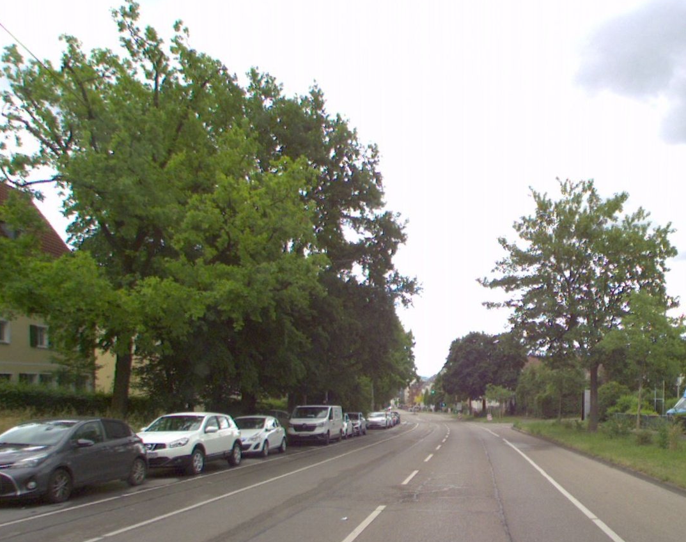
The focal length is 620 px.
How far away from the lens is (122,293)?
21905 millimetres

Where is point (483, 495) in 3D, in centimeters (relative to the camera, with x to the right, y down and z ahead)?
(252, 396, 1059)

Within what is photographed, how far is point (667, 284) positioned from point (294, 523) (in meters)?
26.1

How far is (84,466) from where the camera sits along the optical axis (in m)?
12.5

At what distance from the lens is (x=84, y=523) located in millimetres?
9279

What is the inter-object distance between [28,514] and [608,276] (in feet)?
78.9

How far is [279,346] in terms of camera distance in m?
30.2

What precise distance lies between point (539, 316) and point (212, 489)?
61.4ft

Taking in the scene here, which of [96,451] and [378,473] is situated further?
[378,473]

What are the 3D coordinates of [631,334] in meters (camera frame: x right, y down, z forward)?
(10.11, 1.98, 20.43)

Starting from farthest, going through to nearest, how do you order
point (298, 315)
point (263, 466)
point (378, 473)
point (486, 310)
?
1. point (298, 315)
2. point (486, 310)
3. point (263, 466)
4. point (378, 473)

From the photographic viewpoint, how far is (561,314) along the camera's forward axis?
98.4 feet

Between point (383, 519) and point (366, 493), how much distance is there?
3.21 m

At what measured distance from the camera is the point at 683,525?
22.9ft

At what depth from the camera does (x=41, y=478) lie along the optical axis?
11351 millimetres

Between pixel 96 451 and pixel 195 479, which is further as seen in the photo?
pixel 195 479

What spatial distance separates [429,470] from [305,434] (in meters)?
14.4

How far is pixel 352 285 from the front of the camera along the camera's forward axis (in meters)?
44.0

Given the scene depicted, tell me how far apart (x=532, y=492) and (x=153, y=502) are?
6.89 meters

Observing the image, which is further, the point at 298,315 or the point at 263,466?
the point at 298,315

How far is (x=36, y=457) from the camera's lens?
11.6 m

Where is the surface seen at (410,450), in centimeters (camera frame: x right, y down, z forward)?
(264, 684, 2361)

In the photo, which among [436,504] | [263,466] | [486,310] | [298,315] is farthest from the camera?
[298,315]
